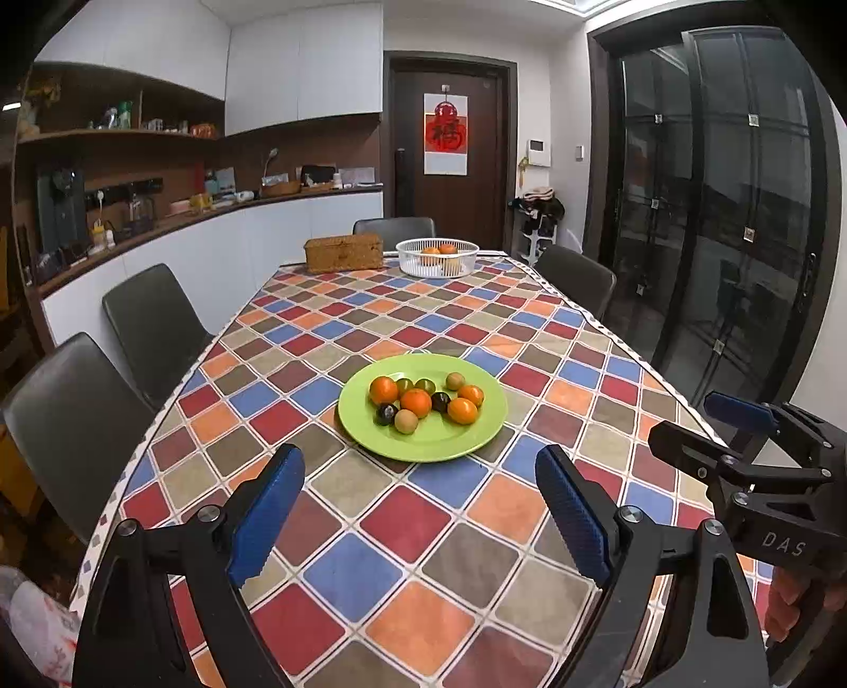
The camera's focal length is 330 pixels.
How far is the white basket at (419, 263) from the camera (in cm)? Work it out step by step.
True span: about 23.0 cm
Edges: (399, 257), (475, 258)
Span in pixels = sqrt((475 - 399)^2 + (258 - 257)^2) = 76 px
Distance = focal length * true span / span in pixels = 330 * 23.0 / 76 = 99.9 cm
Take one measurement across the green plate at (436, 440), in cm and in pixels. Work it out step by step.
True span: about 21.7 cm
Edges: (338, 407), (506, 407)
Span in pixels = 506 - 338 = 168 px
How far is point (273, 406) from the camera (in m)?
0.436
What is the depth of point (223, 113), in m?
1.355
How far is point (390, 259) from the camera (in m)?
1.121
